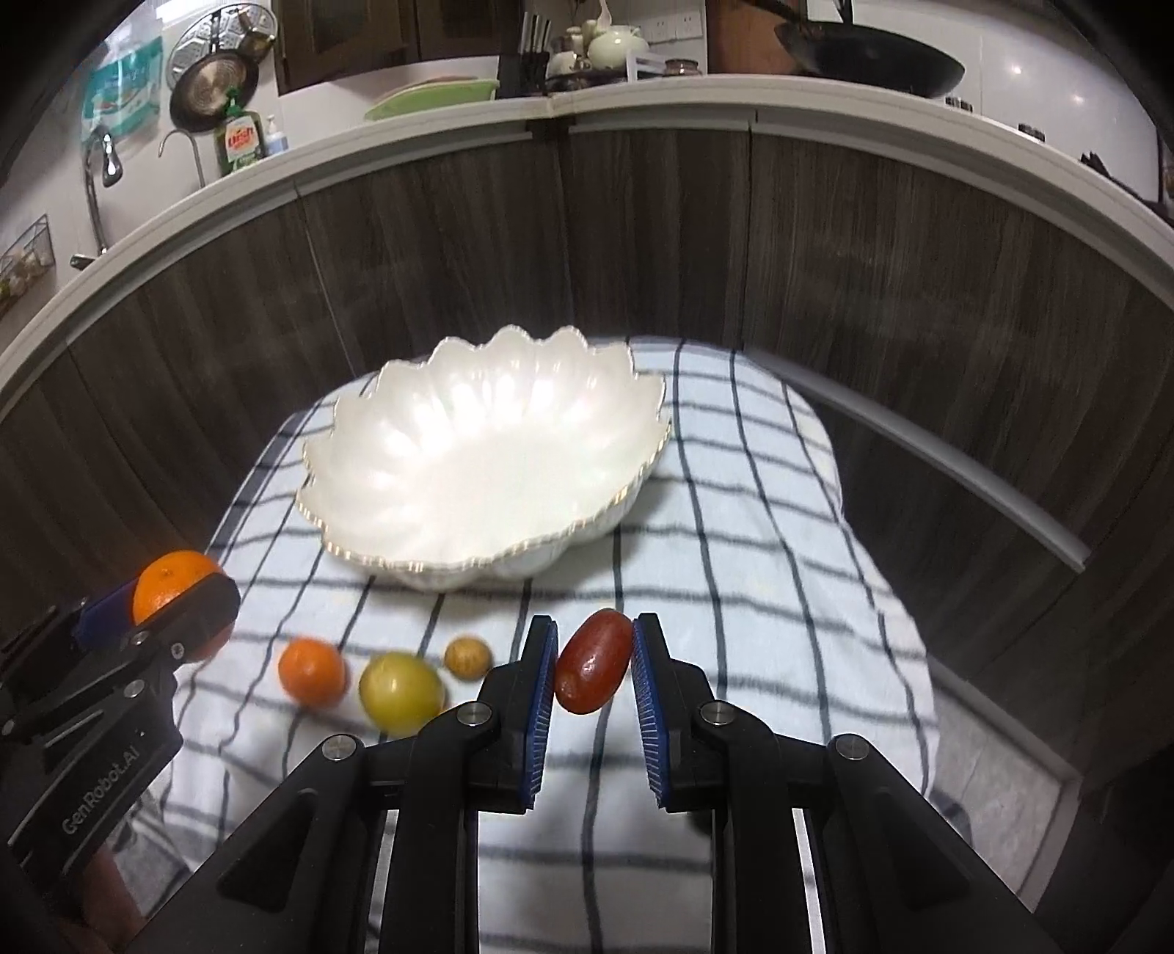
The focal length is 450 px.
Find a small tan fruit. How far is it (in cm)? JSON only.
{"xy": [467, 657], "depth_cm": 23.4}
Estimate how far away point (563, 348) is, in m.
0.398
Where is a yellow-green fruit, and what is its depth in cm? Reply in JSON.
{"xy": [400, 690], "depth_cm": 20.3}
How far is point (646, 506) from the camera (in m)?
0.329
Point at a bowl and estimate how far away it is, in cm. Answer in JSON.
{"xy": [484, 462], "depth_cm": 37.4}
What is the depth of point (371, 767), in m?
0.063
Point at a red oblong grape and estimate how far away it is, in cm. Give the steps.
Pixel: (593, 660)
Opposite edges: (565, 644), (622, 679)
Span in pixels = √((622 - 565)² + (679 - 644)²) = 67 px
Actual span ≈ 1.7 cm
Distance = focal length · actual span / span in pixels = 450 · 1.7 / 67 = 11.4 cm
